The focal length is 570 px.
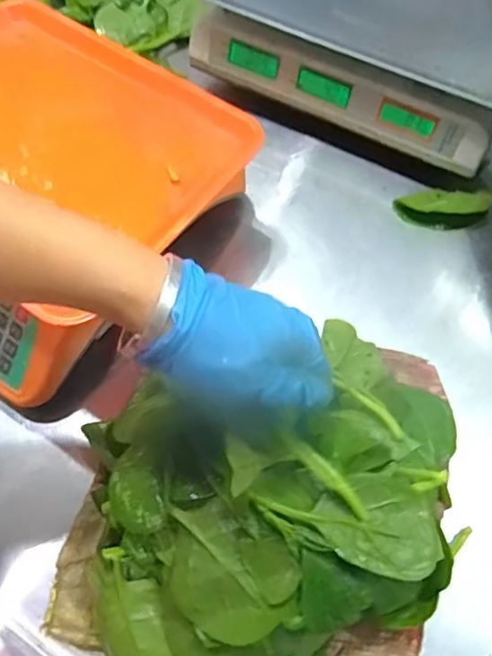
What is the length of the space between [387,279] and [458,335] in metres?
0.084

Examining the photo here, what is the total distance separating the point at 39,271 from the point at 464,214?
445mm

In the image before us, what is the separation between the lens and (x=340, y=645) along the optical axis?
411 millimetres

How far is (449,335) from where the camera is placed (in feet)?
1.712

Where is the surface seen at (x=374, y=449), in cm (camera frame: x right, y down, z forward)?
(8.6, 8.1, 38.3)

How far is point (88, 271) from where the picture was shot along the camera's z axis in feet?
0.858

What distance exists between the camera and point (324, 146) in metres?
0.610

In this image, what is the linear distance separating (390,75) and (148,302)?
15.29 inches

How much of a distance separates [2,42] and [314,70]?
296 millimetres

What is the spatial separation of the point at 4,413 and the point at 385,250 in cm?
37.7

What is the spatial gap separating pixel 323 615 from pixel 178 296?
0.730 ft

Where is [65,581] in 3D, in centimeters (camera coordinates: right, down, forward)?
(-12.7, 17.8, 42.3)

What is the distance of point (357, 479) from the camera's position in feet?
1.201

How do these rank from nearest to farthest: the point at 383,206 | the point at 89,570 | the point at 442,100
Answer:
1. the point at 89,570
2. the point at 442,100
3. the point at 383,206

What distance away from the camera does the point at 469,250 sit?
56.5cm

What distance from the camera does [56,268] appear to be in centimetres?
25.6

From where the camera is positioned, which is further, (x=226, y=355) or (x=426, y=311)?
(x=426, y=311)

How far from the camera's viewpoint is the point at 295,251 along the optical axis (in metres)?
0.564

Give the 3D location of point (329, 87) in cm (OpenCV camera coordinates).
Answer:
(8.5, -24.5, 56.1)

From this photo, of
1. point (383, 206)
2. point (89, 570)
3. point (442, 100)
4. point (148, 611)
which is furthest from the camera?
point (383, 206)

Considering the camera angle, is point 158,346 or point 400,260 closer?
point 158,346

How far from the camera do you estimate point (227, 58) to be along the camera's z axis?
1.944ft

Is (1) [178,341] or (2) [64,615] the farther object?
(2) [64,615]
